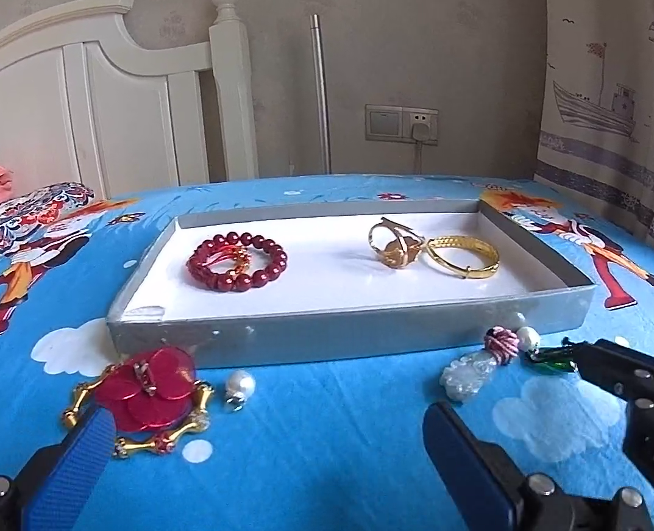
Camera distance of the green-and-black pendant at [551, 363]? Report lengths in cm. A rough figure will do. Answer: The green-and-black pendant at [551, 363] sits about 18 cm away.
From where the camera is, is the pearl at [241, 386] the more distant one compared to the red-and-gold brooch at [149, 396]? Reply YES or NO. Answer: YES
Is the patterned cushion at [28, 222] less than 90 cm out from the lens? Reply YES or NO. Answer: YES
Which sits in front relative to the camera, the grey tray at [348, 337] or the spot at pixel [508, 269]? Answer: The grey tray at [348, 337] is closer to the camera.
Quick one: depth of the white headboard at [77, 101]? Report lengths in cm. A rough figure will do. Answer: The depth is 79 cm.
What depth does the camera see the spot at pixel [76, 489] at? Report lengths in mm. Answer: The camera is 67 mm from the spot at pixel [76, 489].
